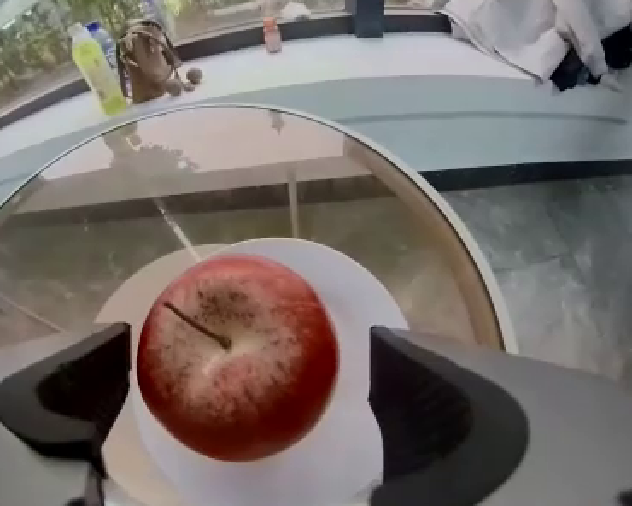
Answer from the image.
Estimate the real-world distance between the yellow bottle at x=94, y=76 and the spot at pixel x=272, y=64. Report lengths in cm. Round it. Format: JSON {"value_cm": 46}
Where in the image do you see the white plate, and how far from the camera (in cm)? Format: JSON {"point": [359, 300], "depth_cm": 18}
How far away from the viewer does the spot at pixel x=410, y=72 sit? Report lengths in cm. Round it. Format: JSON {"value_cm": 52}
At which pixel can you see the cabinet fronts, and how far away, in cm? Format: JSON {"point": null, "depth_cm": null}
